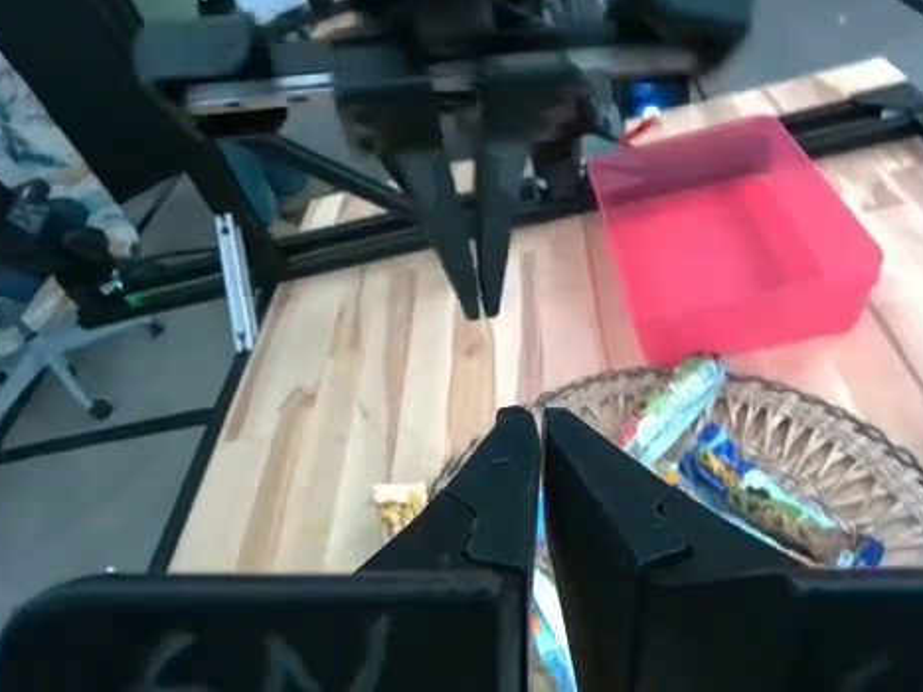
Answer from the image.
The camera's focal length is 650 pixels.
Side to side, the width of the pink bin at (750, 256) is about 8.0in.
